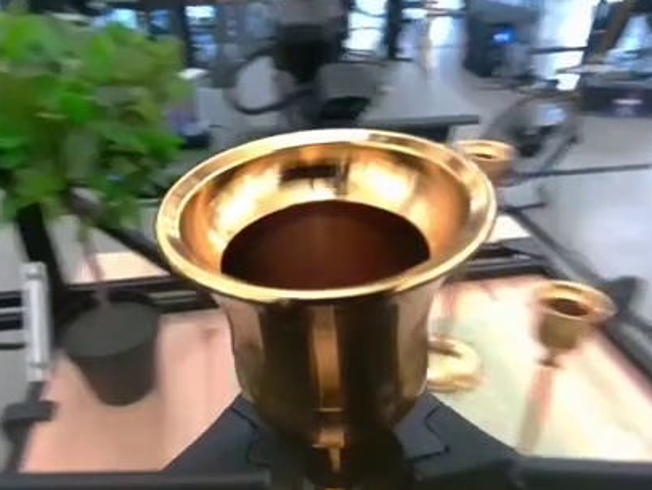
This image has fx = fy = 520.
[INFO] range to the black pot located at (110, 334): 58 cm
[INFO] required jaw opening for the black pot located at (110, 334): 10 cm
